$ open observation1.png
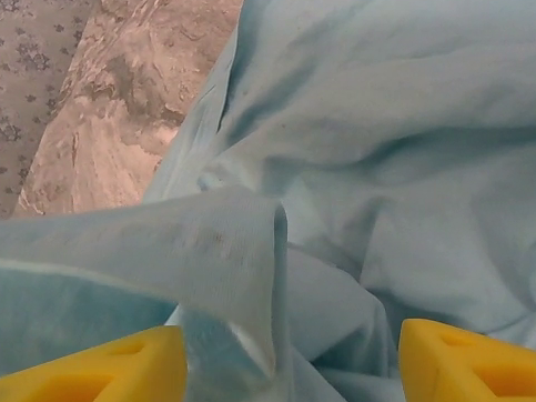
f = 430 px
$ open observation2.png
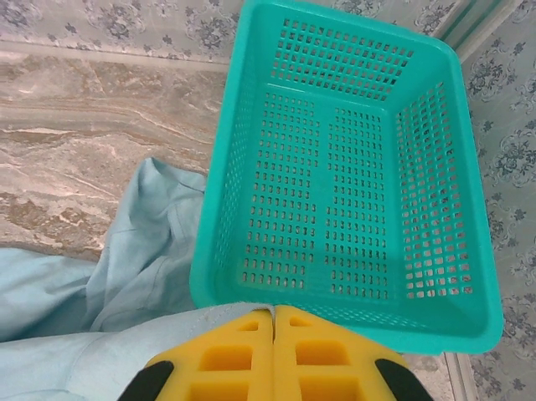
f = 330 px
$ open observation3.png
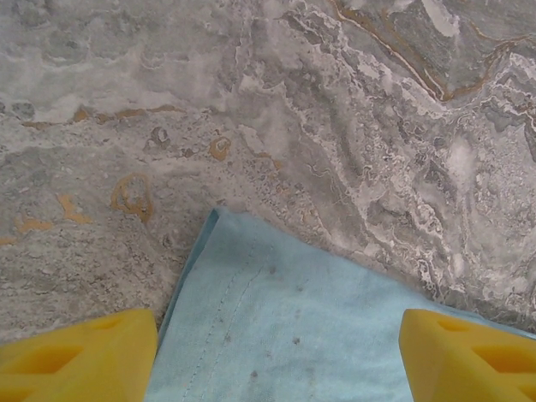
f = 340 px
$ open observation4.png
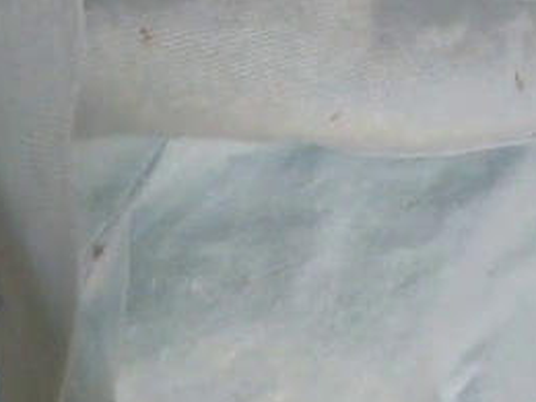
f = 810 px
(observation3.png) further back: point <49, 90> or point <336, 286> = Point <336, 286>.
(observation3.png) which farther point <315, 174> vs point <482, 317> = Point <482, 317>.
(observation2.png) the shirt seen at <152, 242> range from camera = 12.4 inches.
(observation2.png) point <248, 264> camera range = 13.8 inches.
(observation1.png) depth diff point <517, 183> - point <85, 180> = -12.1 inches.
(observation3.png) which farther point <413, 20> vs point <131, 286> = Point <413, 20>.
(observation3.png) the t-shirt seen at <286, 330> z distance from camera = 5.0 inches.
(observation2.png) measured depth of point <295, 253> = 14.5 inches.
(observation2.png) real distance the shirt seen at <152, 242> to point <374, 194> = 10.8 inches.
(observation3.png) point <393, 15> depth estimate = 5.7 inches.
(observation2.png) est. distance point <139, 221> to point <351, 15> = 12.9 inches.
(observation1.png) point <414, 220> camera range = 8.4 inches.
